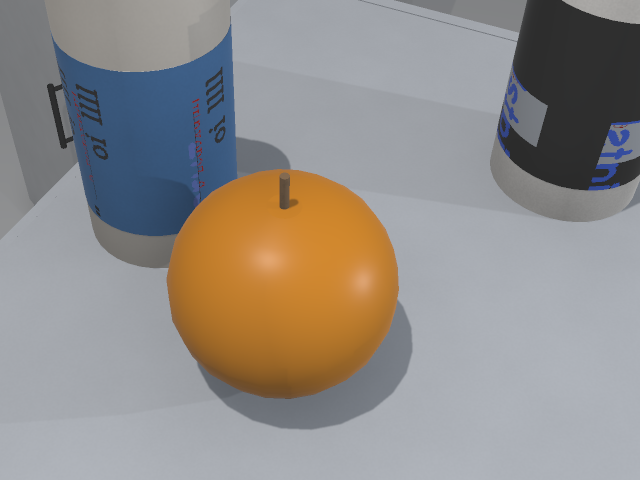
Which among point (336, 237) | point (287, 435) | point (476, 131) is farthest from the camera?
point (476, 131)

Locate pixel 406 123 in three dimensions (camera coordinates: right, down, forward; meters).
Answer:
(0.034, -0.045, 0.337)

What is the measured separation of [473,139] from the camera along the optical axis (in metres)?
0.332

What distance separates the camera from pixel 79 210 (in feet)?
0.975

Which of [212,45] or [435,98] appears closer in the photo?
[212,45]

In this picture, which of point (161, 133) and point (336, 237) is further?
point (161, 133)

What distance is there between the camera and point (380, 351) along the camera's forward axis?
0.261 meters

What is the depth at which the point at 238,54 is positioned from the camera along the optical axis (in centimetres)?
36.5

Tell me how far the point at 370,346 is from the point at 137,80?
92 millimetres

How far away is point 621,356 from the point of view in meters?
0.263

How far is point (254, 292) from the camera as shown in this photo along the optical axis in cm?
20.9

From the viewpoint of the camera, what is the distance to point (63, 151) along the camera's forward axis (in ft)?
5.388

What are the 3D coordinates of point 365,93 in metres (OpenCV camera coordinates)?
(0.018, -0.059, 0.350)

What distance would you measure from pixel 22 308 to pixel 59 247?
27 millimetres

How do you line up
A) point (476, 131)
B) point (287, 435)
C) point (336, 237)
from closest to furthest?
point (336, 237)
point (287, 435)
point (476, 131)

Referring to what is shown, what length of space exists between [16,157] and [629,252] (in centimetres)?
207.1

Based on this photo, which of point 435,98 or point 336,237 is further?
point 435,98

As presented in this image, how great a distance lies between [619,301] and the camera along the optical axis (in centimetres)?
27.8

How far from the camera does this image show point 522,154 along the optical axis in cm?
29.5

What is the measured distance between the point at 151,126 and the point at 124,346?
67 millimetres

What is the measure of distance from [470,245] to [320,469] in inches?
3.88

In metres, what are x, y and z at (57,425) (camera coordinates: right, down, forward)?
(-0.072, 0.051, 0.239)

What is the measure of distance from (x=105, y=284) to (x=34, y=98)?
1.475 meters
